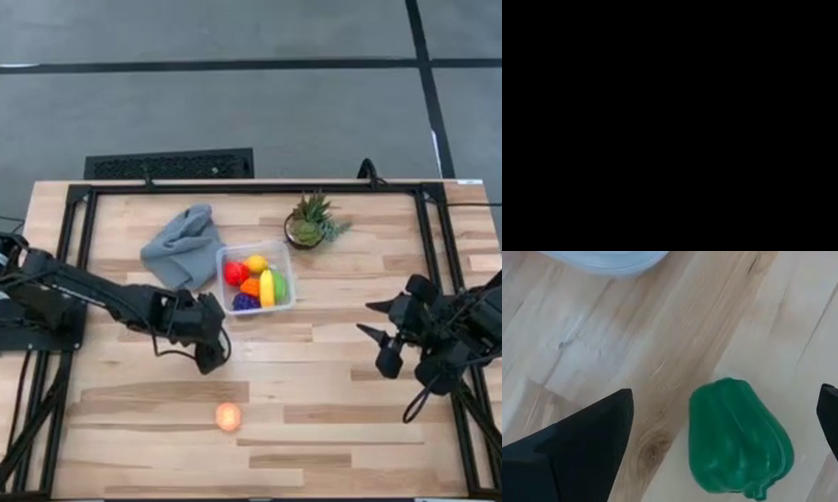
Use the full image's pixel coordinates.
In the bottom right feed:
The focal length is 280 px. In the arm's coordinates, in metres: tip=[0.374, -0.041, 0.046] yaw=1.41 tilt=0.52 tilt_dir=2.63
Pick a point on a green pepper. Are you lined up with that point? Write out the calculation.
Green pepper: pixel (738, 441)
Going straight down, the gripper lands at: (709, 397)
Offset right in the image ~ 0.010 m
Offset up in the image ~ -0.019 m
Image right, in the arm's axes = (cos(yaw), sin(yaw)) = (cos(1.41), sin(1.41)) = (0.160, 0.987)
Image up, in the arm's axes = (-sin(yaw), cos(yaw)) = (-0.987, 0.160)
Move = offset right * image right + offset up * image up = 0.010 * (0.160, 0.987) + (-0.019) * (-0.987, 0.160) = (0.020, 0.007) m
Target = tip + move = (0.374, -0.041) + (0.020, 0.007) = (0.394, -0.034) m
Distance to move = sqrt(0.020**2 + 0.007**2) = 0.021 m
Lined up (within 0.02 m)? 0.021 >= 0.02, so no
